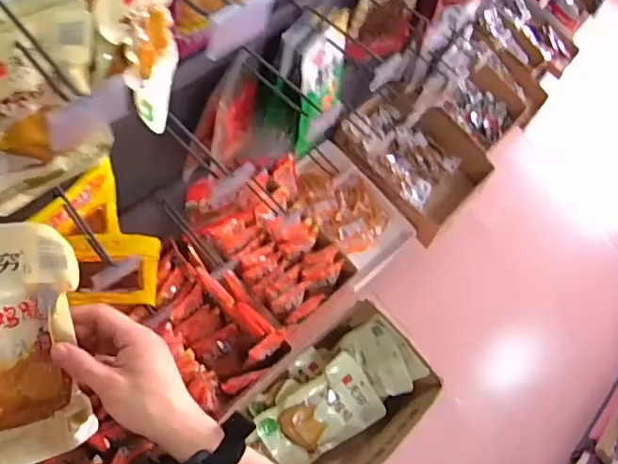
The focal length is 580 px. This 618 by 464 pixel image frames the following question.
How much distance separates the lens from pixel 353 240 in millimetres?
1611

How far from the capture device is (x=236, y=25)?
42.1 cm

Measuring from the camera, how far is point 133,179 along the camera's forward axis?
2.919 ft

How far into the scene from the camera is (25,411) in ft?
1.322

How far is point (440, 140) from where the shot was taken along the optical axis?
5.923ft

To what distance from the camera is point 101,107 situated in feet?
1.860

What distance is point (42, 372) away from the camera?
15.95 inches

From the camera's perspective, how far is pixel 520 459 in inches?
82.38

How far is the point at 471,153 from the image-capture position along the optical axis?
1742 mm
